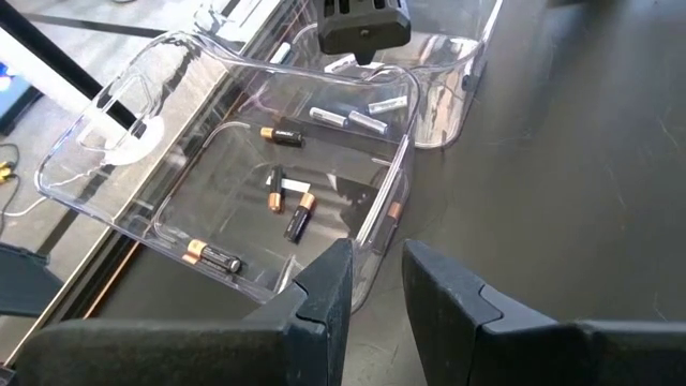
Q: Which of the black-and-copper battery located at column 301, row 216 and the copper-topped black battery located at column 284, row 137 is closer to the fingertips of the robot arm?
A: the black-and-copper battery
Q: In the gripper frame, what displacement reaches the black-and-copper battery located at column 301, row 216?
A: 2.0 inches to the left, 2.5 inches down and 7.2 inches forward
